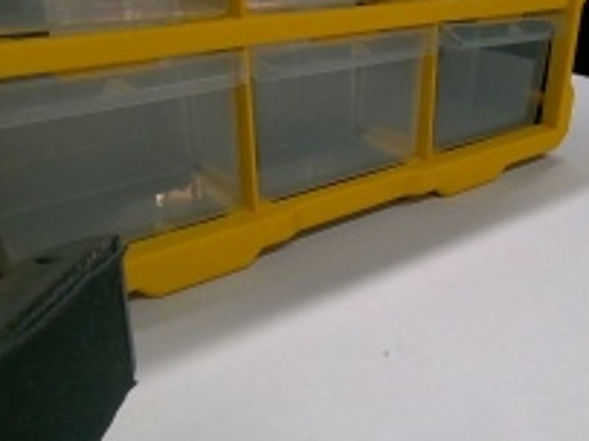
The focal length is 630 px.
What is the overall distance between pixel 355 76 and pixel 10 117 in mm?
170

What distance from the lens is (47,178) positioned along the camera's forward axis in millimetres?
266

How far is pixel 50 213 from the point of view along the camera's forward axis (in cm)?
27.2

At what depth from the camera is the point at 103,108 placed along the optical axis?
25.5cm

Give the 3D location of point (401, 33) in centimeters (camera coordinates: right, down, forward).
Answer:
(5.8, -10.0, 33.0)

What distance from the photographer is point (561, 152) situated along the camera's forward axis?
0.455 m

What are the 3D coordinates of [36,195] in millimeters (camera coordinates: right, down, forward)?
(-103, -10, 266)

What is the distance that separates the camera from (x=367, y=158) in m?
0.361

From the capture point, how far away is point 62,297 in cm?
8.0

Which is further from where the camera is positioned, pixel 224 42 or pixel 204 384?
pixel 224 42

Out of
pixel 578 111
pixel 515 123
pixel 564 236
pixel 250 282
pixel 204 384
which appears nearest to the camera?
pixel 204 384

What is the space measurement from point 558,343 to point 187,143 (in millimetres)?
187

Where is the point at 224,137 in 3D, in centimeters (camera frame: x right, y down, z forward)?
(-3.2, -3.9, 30.3)

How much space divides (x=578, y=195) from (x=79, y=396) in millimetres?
375

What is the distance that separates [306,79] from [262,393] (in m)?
0.157

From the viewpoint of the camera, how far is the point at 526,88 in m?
0.420

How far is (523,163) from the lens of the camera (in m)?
0.438

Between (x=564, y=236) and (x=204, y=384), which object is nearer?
(x=204, y=384)

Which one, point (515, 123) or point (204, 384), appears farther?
point (515, 123)

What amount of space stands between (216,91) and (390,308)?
0.127m

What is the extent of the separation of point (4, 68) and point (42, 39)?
0.017 metres

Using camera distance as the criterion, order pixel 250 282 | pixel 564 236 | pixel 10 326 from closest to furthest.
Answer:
pixel 10 326
pixel 250 282
pixel 564 236

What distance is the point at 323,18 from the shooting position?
0.302m
